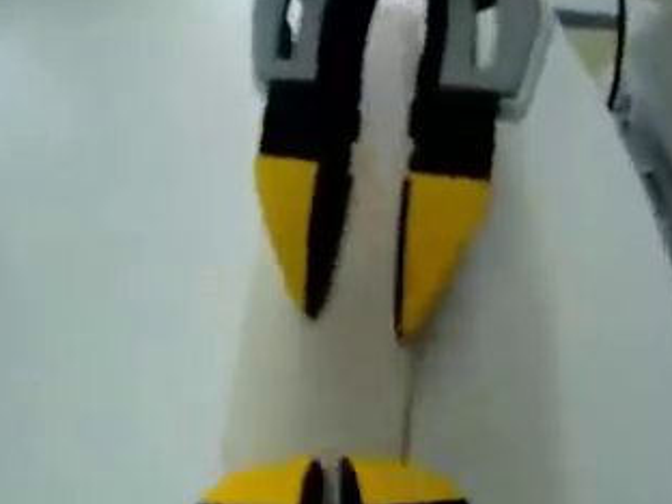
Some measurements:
[request] Work out how far the surface at [9, 179] is from the surface at [188, 44].
[reply] 14.8 centimeters.
[request] Please tell me the depth of the surface at [670, 412] as seen from the camera.
[reply] 14.0 centimeters.
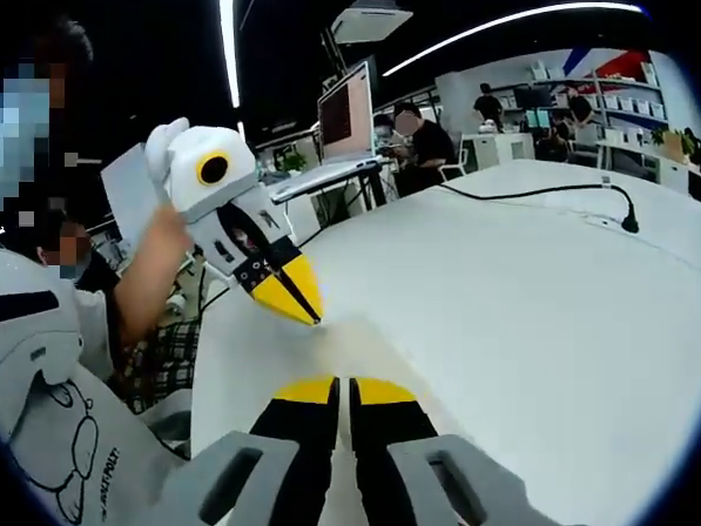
[request] Work out how far the surface at [536, 132] is from the surface at [445, 355].
[reply] 413.9 centimeters.
[request] Please tell me the depth of the surface at [220, 270] as seen from the camera.
[reply] 16.9 centimeters.
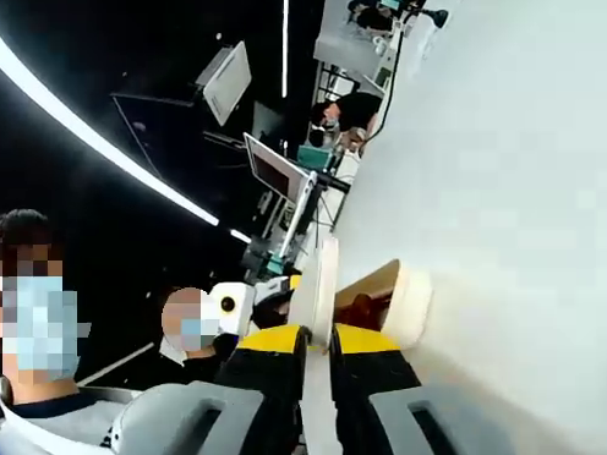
[request] Work out how far the surface at [159, 356] is from the surface at [114, 86].
[reply] 460.6 centimeters.
[request] Please tell me the depth of the surface at [459, 59] as seen from the camera.
[reply] 19.2 centimeters.
